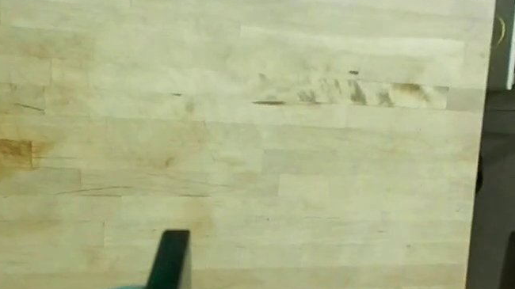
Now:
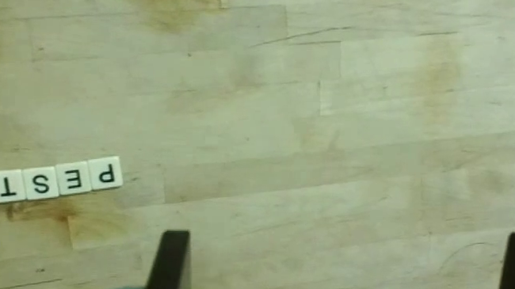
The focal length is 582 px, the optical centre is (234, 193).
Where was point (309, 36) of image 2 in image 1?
[97, 190]
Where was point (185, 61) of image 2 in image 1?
[2, 201]
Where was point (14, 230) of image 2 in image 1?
out of view
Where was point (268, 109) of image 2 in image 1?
[63, 238]
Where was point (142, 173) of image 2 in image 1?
out of view
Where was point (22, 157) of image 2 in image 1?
out of view
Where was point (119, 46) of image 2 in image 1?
out of view
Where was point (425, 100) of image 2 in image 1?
hidden
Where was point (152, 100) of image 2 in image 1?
out of view
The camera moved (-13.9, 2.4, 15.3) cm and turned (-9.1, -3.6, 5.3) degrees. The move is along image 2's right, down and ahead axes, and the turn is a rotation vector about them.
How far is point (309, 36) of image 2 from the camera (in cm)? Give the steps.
In image 1: (97, 190)
Lens distortion: small
Without the rotation = (97, 190) rotated by (9.1, 3.6, -5.3) degrees = (130, 109)
Disparity in x = 130 - 309 = -179 px
Pixels from centre = 130 - 234 = -104 px
Depth = (focal length * move right - pixels from centre * move ahead) / disparity = (582 * (-13.9) - (-104) * 15.3) / (-179) = (-8089.8 - (-1591.2)) / (-179) = -6498.6 / (-179) = 36.3 cm
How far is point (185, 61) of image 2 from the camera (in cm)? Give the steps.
In image 1: (2, 201)
Lens distortion: small
Without the rotation = (2, 201) rotated by (9.1, 3.6, -5.3) degrees = (39, 128)
Disparity in x = 39 - 185 = -146 px
Pixels from centre = 39 - 234 = -195 px
Depth = (focal length * move right - pixels from centre * move ahead) / disparity = (582 * (-13.9) - (-195) * 15.3) / (-146) = (-8089.8 - (-2983.5)) / (-146) = -5106.3 / (-146) = 35.0 cm
